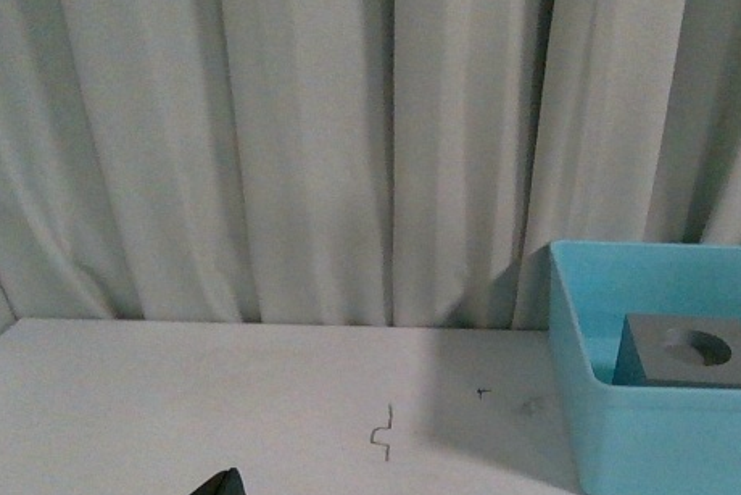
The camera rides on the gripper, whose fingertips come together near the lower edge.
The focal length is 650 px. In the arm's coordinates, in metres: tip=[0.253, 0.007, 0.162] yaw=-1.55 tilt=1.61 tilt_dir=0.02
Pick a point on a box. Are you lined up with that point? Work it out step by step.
Box: pixel (662, 440)
Where the gripper would land if lowered straight down: below the picture
Error right in the picture ≈ 0.151 m
Error up in the picture ≈ 0.264 m
Picture right, in the arm's axes = (cos(yaw), sin(yaw)) = (cos(-1.55), sin(-1.55)) = (0.021, -1.000)
Picture up, in the arm's axes = (-sin(yaw), cos(yaw)) = (1.000, 0.021)
Move = error right · picture right + error up · picture up = 0.151 · (0.021, -1.000) + 0.264 · (1.000, 0.021) = (0.267, -0.145) m
Goal = tip + move = (0.253, 0.007) + (0.267, -0.145) = (0.520, -0.138) m
Length of the move = √(0.267² + (-0.145)²) = 0.304 m
Lined up (within 0.02 m)? 0.304 ≥ 0.02, so no
